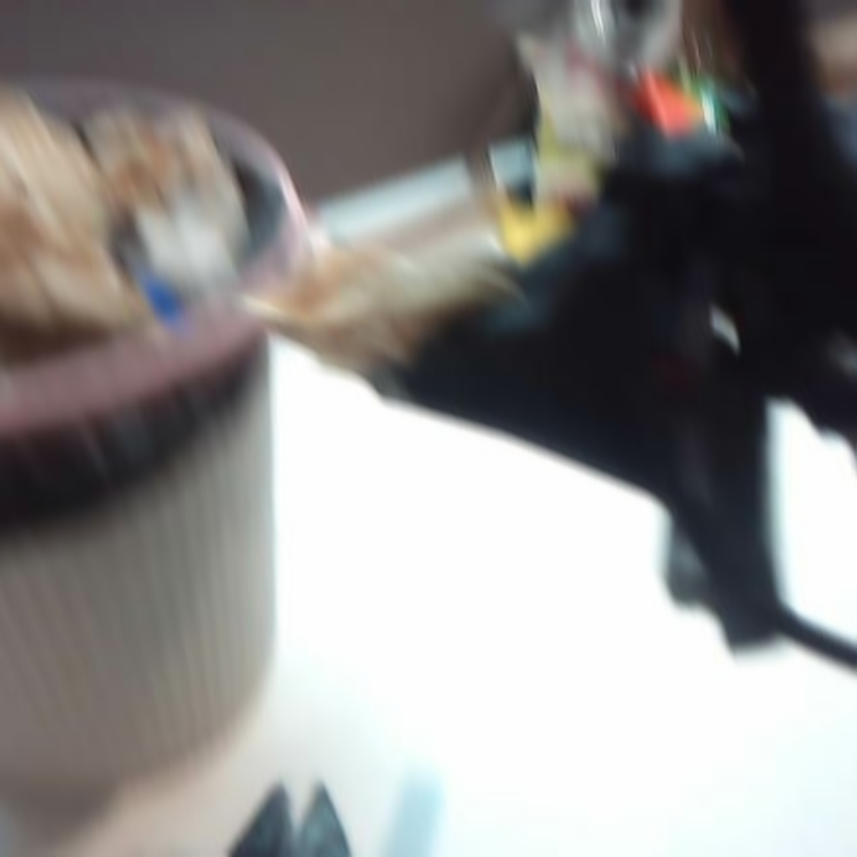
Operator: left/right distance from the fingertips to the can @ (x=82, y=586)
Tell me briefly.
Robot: Around 110 millimetres to the left.
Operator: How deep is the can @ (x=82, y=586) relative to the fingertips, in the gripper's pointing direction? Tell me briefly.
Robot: The can @ (x=82, y=586) is 210 millimetres ahead.
